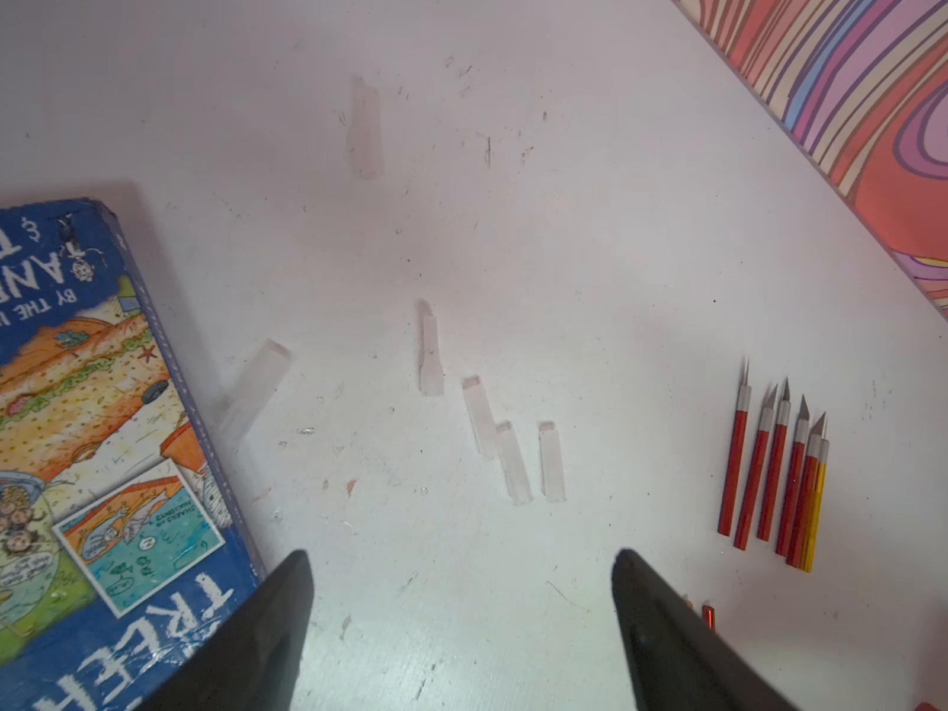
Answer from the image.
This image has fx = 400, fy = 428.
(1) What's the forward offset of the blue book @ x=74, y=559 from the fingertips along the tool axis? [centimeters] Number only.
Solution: 3
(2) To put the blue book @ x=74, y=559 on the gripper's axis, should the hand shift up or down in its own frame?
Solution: down
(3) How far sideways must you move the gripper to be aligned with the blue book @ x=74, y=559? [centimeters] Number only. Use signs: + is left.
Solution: +13
